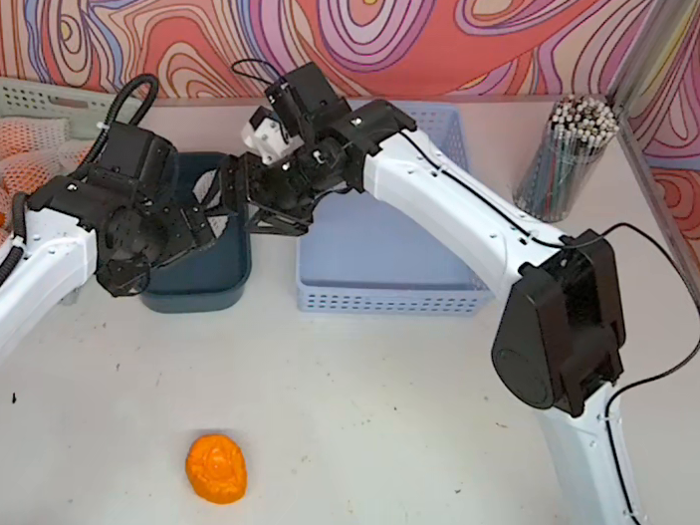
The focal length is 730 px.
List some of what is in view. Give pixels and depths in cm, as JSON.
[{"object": "cup of pencils", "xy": [577, 131], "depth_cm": 94.2}]
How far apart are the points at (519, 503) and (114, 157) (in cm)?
59.7
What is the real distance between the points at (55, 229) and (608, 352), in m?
0.45
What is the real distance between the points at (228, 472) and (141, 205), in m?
0.32
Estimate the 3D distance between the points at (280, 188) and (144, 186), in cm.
16.7
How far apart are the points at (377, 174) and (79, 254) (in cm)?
27.2
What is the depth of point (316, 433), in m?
0.88
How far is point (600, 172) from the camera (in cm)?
99.8
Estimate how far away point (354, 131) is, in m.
0.68
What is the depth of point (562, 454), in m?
0.62
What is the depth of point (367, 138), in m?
0.67
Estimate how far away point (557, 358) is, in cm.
55.5
